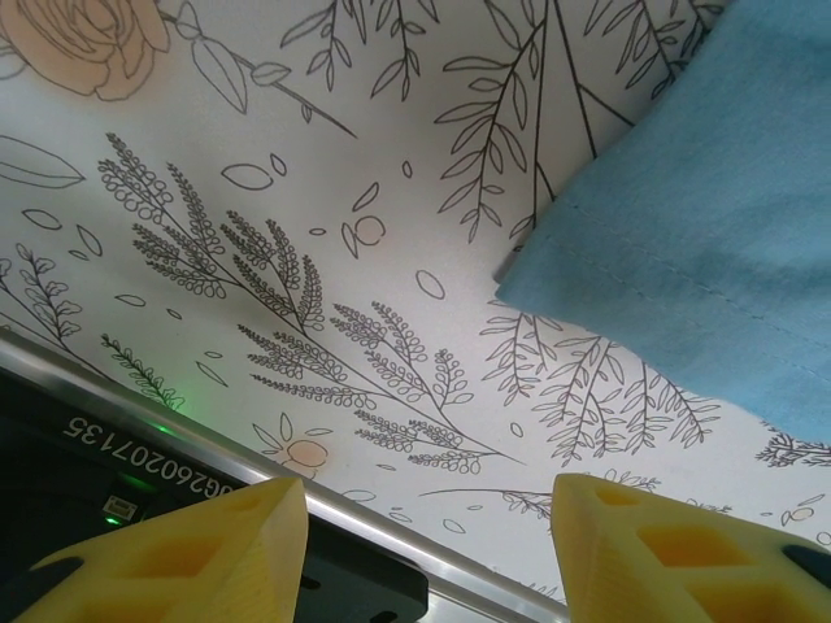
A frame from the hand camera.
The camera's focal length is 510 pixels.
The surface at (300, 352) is 0.0 cm above the work surface.
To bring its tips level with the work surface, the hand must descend 3.0 cm.
